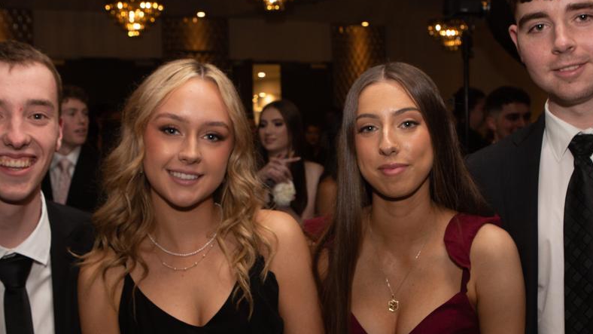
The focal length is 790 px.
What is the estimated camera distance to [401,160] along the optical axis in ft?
6.41

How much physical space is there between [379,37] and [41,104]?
1253 cm

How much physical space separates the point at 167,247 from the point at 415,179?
67 cm

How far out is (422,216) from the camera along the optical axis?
2076mm

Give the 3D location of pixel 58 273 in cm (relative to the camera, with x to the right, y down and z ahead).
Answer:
(-60, 27, 199)

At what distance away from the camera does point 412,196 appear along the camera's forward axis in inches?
81.6

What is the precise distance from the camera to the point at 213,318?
6.44ft

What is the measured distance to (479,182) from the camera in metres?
2.12

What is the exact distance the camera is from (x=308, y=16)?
528 inches

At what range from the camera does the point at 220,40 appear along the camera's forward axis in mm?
13003

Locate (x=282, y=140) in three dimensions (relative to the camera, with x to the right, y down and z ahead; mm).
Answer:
(-86, -163, 4944)

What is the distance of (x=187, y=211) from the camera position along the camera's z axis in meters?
2.09

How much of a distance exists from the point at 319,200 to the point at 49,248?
2678 mm

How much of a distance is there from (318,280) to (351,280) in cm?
10

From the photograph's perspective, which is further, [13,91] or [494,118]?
[494,118]

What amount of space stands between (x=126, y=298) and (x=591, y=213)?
45.1 inches

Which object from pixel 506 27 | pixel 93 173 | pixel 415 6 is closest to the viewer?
pixel 506 27

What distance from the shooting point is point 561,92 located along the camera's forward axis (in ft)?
6.16

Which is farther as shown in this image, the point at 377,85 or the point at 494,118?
the point at 494,118

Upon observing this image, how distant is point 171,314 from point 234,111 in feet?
1.77

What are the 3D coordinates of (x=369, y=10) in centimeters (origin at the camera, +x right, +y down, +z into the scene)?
(125, -267, 1370)

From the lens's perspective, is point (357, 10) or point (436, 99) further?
point (357, 10)

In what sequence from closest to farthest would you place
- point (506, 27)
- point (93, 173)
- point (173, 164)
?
point (173, 164), point (506, 27), point (93, 173)
